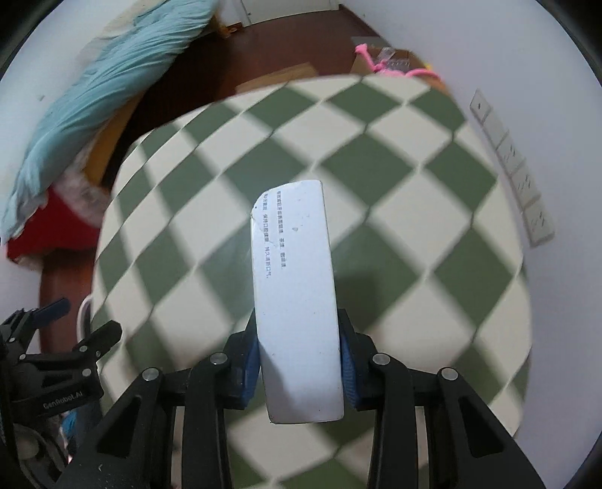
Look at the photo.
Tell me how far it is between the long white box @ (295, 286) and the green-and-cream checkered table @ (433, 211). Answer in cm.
16.7cm
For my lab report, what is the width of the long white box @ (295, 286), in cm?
3.5cm
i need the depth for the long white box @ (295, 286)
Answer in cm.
9.8cm
